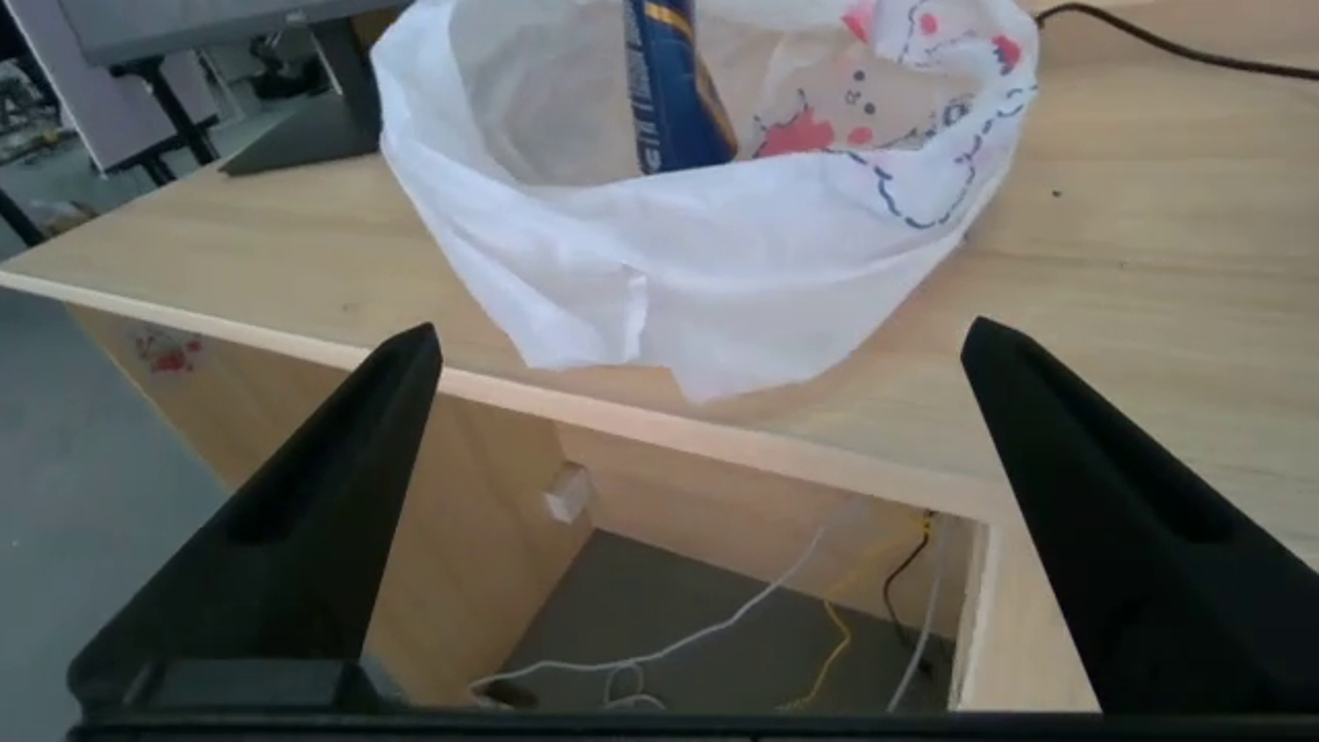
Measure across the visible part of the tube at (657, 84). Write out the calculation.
Actual size ≈ 4.2 cm
Opposite edges: (627, 89), (710, 76)
Size in pixels = √((710 - 627)² + (89 - 76)²) = 84 px
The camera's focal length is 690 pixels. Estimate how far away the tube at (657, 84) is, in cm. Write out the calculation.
Depth = focal length × actual size / size in pixels = 690 × 4.2 / 84 = 34.5 cm
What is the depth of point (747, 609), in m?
1.175
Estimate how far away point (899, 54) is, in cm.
38.0
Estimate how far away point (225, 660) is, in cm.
6.0
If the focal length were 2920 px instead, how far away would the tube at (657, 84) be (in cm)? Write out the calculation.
Depth = focal length × actual size / size in pixels = 2920 × 4.2 / 84 = 146.0 cm
